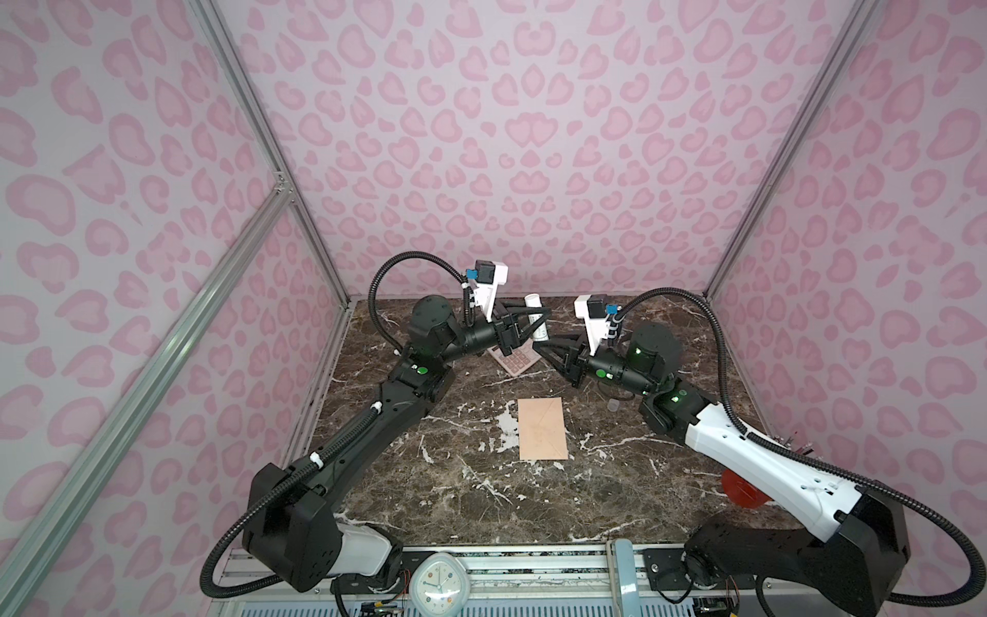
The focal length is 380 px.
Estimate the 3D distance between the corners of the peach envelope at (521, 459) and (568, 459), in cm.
11.1
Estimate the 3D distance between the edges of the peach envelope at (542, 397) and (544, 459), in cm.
16.2
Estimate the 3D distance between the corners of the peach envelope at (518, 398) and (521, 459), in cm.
15.7
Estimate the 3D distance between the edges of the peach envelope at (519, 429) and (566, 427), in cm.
11.6
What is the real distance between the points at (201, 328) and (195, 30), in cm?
53.8
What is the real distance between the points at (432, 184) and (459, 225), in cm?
13.3
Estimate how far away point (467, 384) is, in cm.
102.6
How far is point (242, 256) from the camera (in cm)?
76.5
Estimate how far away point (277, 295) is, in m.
0.950
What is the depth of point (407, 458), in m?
0.899
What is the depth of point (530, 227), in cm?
108.6
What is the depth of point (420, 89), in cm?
82.5
